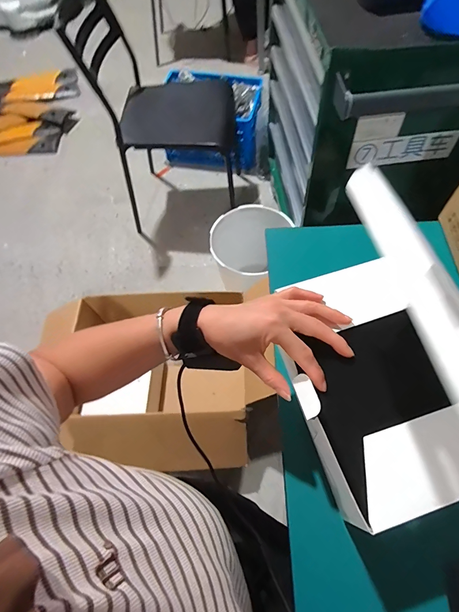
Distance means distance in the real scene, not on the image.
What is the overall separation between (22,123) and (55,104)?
25.1 cm

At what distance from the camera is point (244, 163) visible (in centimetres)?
170.5

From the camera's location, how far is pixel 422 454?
298 millimetres

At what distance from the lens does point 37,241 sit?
5.780 feet

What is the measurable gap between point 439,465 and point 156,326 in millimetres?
315

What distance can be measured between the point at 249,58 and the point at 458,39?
173.6 cm

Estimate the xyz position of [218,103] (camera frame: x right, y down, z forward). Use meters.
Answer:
(-0.032, -0.787, 1.354)

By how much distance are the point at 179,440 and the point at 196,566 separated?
26.95 inches

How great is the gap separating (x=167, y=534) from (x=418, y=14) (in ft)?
3.128

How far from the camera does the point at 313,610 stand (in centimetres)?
34.6

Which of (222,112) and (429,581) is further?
(222,112)

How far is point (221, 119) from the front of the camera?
4.334 ft

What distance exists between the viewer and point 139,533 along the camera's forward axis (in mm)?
238

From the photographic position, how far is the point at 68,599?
17.8cm

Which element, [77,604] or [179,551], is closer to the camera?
[77,604]

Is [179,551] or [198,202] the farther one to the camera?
[198,202]

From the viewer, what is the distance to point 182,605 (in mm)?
222

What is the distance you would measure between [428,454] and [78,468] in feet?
1.009

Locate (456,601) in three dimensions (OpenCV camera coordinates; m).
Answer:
(0.197, 0.256, 0.257)

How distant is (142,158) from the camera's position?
1.686m

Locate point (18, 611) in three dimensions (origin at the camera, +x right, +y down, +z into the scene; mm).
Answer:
(-90, 131, 145)

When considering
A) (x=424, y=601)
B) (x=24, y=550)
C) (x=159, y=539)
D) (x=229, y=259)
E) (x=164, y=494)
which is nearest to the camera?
(x=24, y=550)

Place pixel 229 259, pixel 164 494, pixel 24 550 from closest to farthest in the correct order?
pixel 24 550 → pixel 164 494 → pixel 229 259
